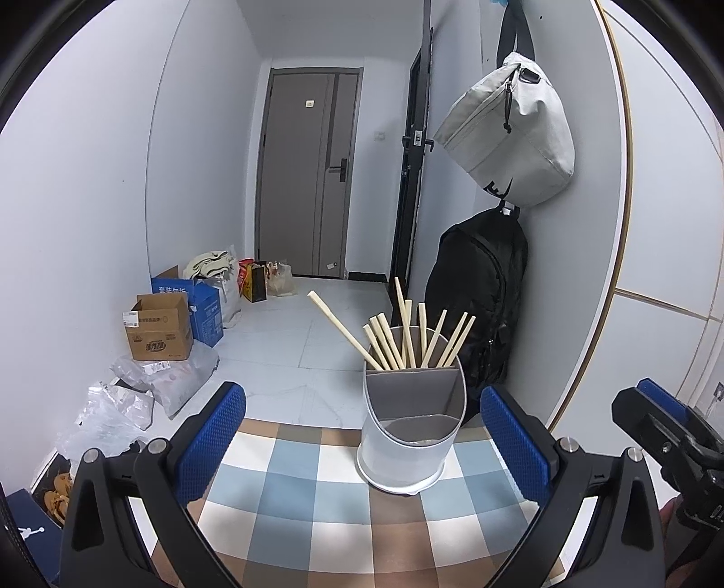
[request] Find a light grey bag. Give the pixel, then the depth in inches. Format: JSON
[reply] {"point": [512, 131], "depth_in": 12.2}
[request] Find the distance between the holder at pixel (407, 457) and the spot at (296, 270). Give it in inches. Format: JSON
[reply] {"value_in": 98.3}
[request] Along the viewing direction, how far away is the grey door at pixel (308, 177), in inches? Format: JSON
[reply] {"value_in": 88.6}
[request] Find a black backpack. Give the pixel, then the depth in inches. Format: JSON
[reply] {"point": [480, 290], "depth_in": 17.3}
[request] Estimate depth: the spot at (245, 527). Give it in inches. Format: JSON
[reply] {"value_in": 8.4}
